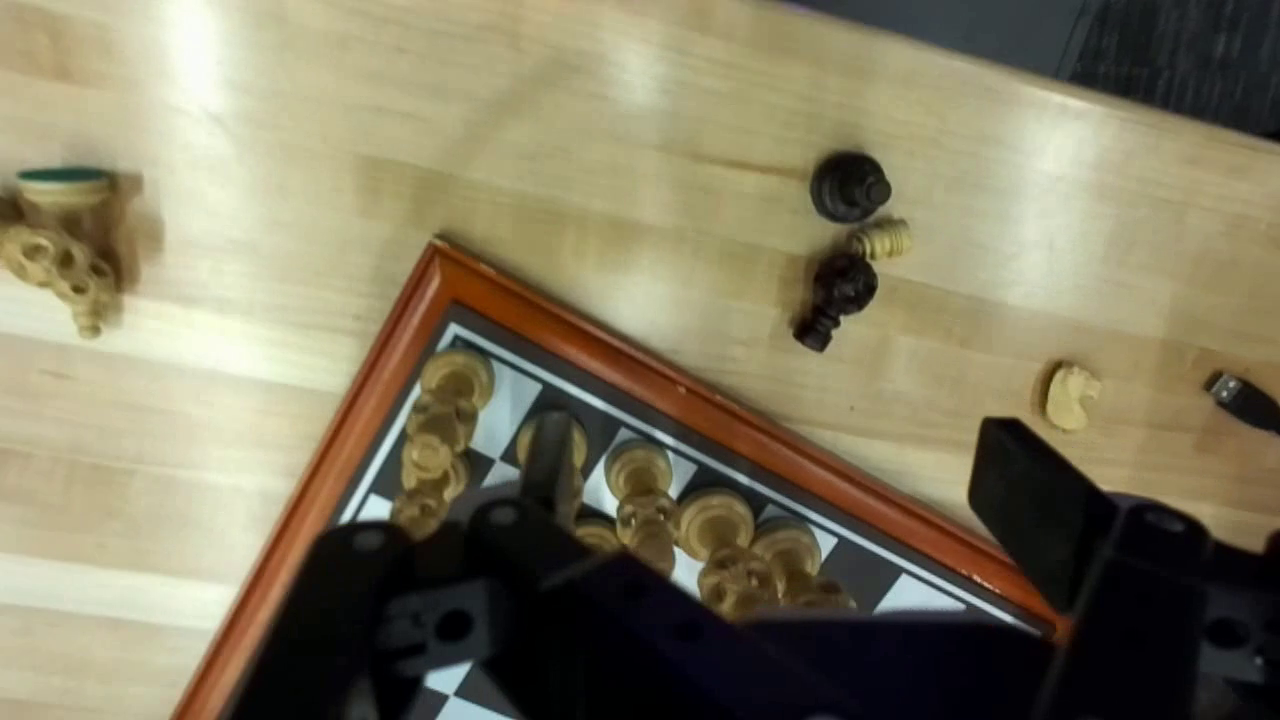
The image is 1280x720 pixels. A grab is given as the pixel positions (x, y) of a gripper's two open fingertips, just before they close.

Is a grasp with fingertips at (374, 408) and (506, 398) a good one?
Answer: Yes

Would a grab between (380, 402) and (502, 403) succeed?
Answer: Yes

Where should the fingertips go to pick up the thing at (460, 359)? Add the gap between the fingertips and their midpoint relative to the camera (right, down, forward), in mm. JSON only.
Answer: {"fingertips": [[389, 380], [502, 429]], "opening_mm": 43, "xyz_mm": [-70, 16, 264]}

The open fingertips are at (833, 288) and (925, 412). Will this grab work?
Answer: No

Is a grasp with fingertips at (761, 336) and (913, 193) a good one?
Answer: Yes

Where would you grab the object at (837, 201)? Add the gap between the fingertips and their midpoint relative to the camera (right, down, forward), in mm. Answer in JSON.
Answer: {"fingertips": [[790, 249], [922, 261]], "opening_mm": 61, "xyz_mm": [95, -46, 322]}

